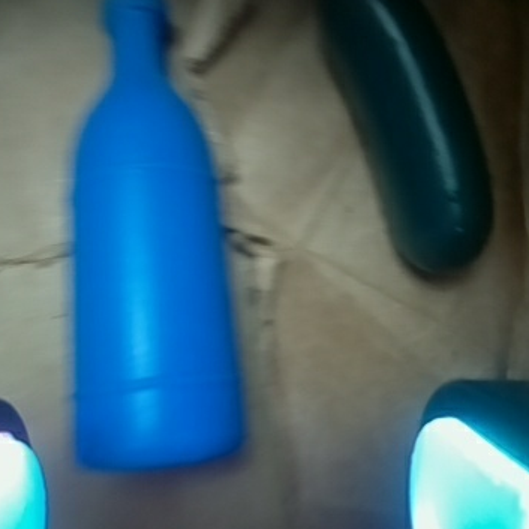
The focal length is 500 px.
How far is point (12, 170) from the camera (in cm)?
12.5
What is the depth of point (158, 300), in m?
0.090
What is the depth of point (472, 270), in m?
0.114
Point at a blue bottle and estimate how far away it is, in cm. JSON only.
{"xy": [156, 352], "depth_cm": 8.7}
